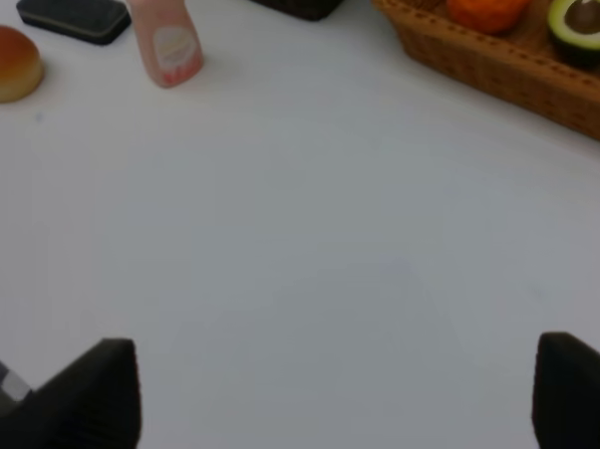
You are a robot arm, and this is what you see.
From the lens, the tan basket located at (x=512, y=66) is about 18 inches away.
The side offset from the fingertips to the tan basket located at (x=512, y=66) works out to 6 inches to the right.
